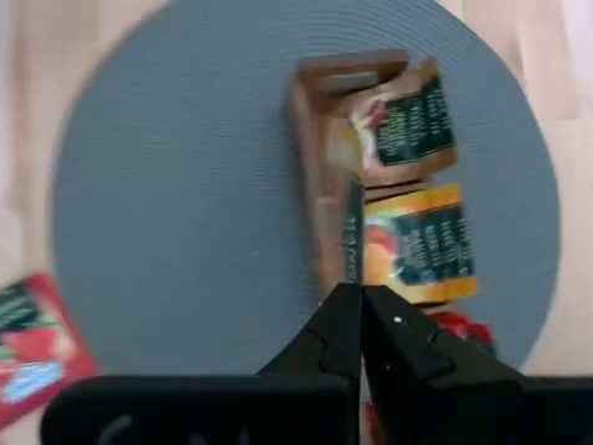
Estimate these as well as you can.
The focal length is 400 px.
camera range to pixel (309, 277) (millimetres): 282
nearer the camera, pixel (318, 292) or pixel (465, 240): pixel (465, 240)
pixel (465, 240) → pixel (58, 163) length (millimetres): 266
